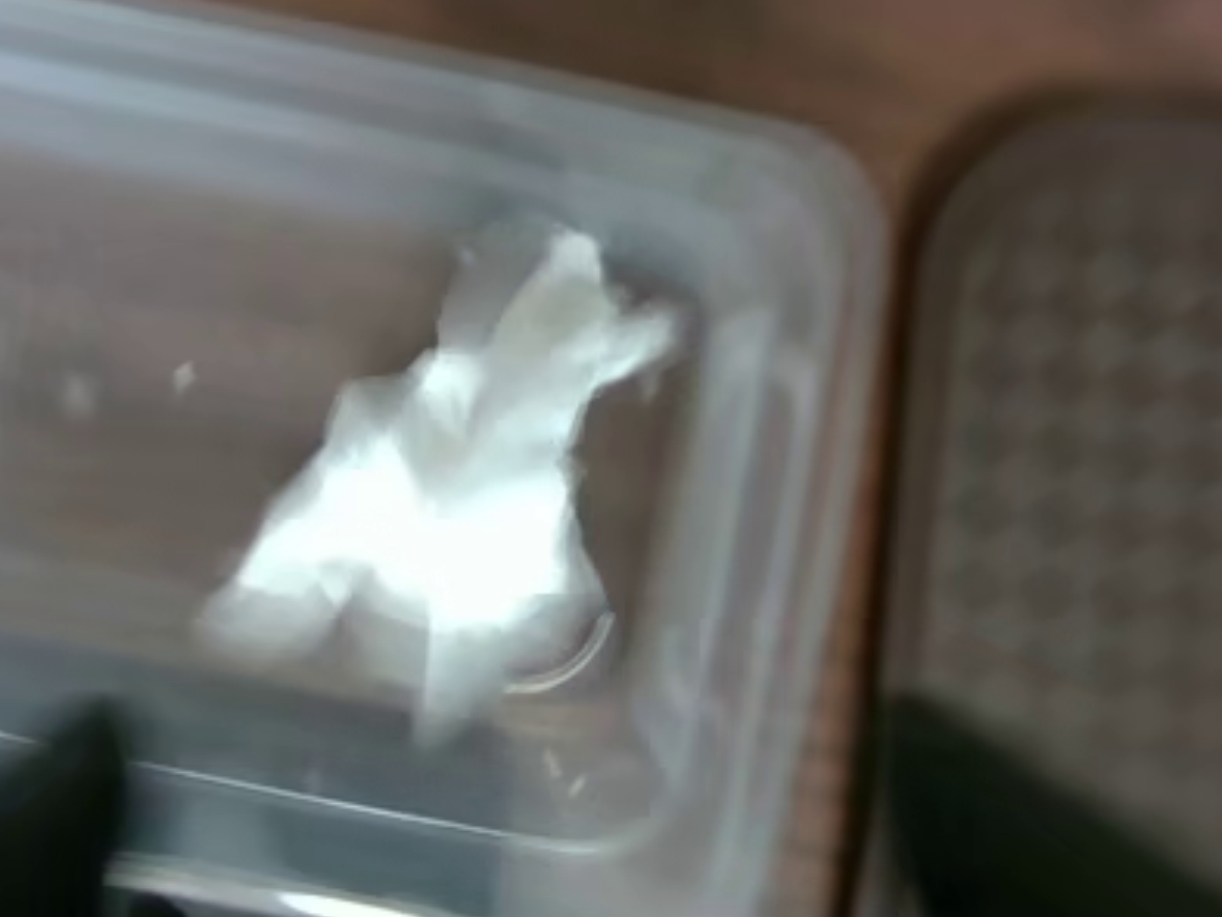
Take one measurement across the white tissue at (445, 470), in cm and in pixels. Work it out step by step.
Physical span ≈ 7.3 cm
Opposite edges: (337, 403), (588, 559)
Apparent span = √((588 - 337)² + (559 - 403)²) = 296 px
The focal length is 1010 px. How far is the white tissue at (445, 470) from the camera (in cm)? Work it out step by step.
Distance = focal length × physical span / apparent span = 1010 × 7.3 / 296 = 24.9 cm
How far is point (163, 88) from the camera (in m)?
0.243
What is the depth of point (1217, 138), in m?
0.254
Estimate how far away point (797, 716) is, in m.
0.248
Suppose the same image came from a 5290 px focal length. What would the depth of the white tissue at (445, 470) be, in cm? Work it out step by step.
Distance = focal length × physical span / apparent span = 5290 × 7.3 / 296 = 130.5 cm
